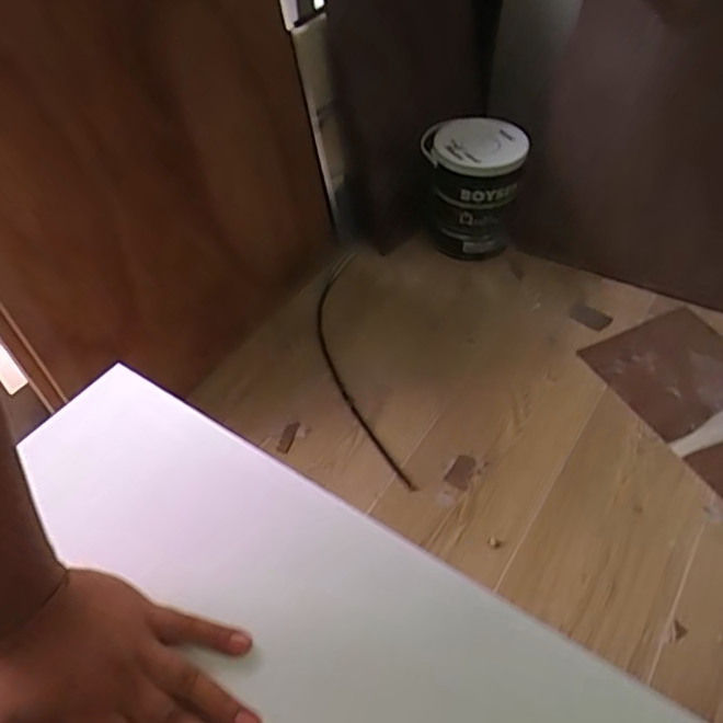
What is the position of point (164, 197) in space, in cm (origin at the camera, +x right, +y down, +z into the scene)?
(-27.4, -22.9, 89.0)

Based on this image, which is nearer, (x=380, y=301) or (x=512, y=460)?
(x=512, y=460)

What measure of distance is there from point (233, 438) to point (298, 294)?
2.460ft

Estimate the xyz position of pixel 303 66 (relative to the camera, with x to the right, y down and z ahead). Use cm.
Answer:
(-10.2, -52.5, 113.3)

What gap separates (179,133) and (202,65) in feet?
1.102

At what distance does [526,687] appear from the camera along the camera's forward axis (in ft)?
1.240

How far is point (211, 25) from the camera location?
106.8 cm

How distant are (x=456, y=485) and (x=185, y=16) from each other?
89.0 cm

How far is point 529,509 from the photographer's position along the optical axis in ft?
2.908

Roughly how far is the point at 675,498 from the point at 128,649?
30.92 inches

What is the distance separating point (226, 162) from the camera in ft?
3.851

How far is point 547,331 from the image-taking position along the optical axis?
3.724 feet

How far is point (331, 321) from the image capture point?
1243 mm

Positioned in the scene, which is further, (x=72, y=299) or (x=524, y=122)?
(x=524, y=122)

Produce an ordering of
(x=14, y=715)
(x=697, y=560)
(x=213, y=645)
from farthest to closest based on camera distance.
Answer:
(x=697, y=560), (x=213, y=645), (x=14, y=715)

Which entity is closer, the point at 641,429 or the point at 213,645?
the point at 213,645

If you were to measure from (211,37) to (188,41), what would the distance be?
42 mm

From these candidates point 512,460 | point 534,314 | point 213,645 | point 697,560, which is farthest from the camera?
point 534,314

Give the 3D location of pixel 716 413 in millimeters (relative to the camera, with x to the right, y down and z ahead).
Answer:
(558, 82, 1001)

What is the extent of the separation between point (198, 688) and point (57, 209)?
62.9 cm

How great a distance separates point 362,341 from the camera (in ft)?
3.961

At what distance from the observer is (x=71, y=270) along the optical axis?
827 millimetres

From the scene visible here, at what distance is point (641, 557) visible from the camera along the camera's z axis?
84.5cm
